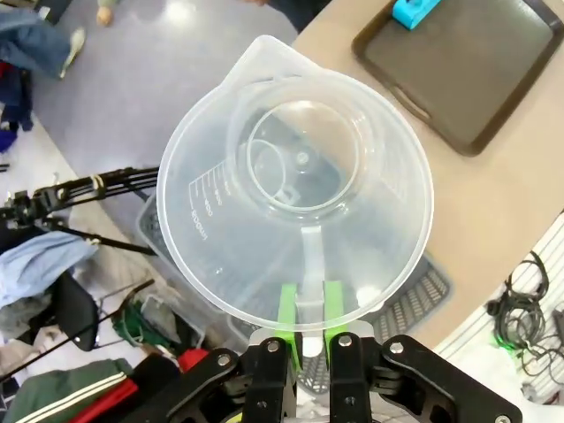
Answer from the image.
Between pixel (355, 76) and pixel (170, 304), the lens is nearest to pixel (355, 76).
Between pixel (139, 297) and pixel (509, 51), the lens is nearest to pixel (509, 51).
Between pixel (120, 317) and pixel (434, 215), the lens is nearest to pixel (434, 215).
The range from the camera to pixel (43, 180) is 1.9 m.
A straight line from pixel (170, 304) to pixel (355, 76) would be 1.5 m long.
